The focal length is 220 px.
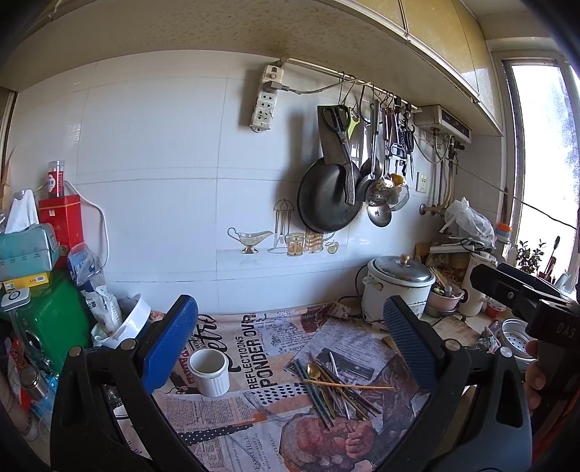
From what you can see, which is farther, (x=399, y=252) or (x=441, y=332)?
(x=399, y=252)

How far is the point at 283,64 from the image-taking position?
1.626 ft

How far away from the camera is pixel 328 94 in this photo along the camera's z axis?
2.002ft

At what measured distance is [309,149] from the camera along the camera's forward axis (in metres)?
0.64

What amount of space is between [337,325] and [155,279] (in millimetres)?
612

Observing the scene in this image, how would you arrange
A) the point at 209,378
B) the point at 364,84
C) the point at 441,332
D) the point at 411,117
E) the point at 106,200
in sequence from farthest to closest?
the point at 411,117 → the point at 441,332 → the point at 364,84 → the point at 106,200 → the point at 209,378

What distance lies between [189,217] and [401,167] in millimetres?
698

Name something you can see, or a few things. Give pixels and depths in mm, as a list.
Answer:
- desk (253, 418): 351 mm

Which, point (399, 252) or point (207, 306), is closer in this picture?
point (207, 306)

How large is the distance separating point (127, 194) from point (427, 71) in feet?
2.99

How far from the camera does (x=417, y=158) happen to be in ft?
2.69

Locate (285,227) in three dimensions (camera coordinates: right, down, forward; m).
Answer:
(-0.015, -0.020, 0.671)

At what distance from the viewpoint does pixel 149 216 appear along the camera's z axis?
51.6 cm

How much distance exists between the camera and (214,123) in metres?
0.52

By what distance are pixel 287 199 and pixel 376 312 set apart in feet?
1.56

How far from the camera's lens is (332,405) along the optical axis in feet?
1.30

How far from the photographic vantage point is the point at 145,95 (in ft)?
1.38

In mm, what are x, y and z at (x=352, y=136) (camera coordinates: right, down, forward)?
(208, -321, 673)
